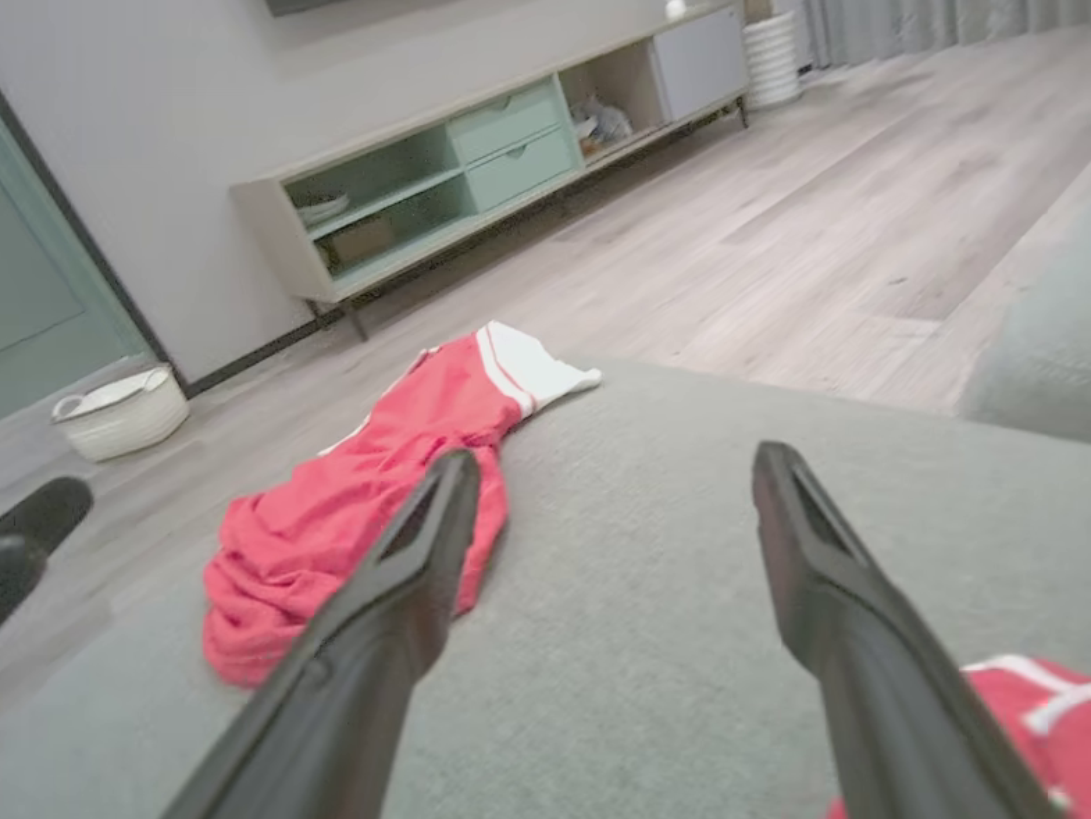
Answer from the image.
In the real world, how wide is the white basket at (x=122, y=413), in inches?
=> Roughly 8.1 inches.
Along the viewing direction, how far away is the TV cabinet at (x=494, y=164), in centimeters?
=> Roughly 221.8 centimeters.
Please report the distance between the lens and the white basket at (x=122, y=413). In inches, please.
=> Roughly 71.4 inches.
